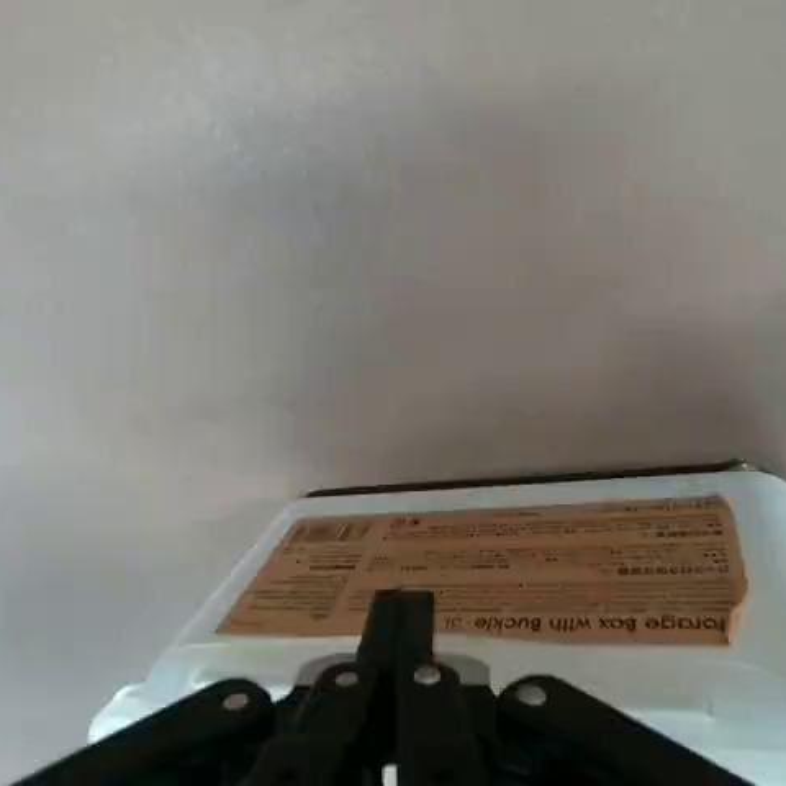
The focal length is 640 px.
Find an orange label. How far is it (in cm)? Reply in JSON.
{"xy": [645, 572], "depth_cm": 17.5}
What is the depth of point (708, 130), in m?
0.167
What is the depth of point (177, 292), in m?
0.238
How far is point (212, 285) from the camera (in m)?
0.232
